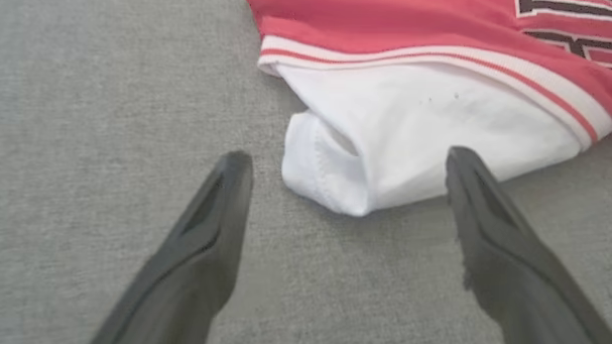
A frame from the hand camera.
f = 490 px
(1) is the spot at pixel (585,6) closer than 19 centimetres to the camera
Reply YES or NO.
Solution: NO
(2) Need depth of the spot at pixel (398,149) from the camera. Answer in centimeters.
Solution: ~17.0 centimetres
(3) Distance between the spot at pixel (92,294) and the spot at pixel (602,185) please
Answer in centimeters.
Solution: ~19.3 centimetres
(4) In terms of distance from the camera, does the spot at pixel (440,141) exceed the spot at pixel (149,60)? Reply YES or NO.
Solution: NO
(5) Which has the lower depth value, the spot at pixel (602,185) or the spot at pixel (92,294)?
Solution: the spot at pixel (92,294)
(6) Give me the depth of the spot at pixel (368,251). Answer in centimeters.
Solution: ~16.8 centimetres
